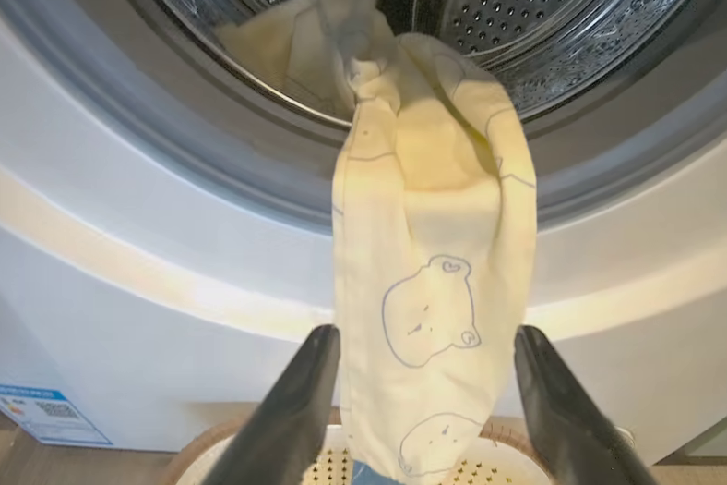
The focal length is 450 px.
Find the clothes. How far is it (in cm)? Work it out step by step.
Pixel: (431, 277)
Edge pixels: (332, 242), (537, 182)
Size in the image = √((537 − 332)² + (242 − 182)²) = 214 px
Actual size ≈ 10.2 cm
Depth = focal length × actual size / size in the image = 450 × 10.2 / 214 = 21.4 cm
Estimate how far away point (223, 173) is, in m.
0.21
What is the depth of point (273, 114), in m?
0.24
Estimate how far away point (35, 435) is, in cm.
39.3
